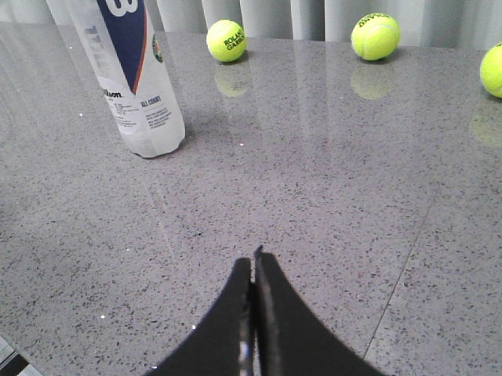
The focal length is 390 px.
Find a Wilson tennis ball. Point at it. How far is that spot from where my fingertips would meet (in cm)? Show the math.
Where the fingertips would meet: at (258, 284), depth ≈ 11.7 cm
Wilson tennis ball: at (490, 70), depth ≈ 43.5 cm
Ahead = object depth − fingertip depth = 43.5 − 11.7 = 31.8 cm
Right of the fingertips ≈ 26.7 cm
Down from the fingertips ≈ -15.4 cm
Distance = √(ahead² + right² + down²) = √(31.8² + 26.7² + (-15.4)²) = 44.3 cm
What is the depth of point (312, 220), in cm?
33.6
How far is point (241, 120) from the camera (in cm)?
50.2
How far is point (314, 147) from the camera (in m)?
0.427
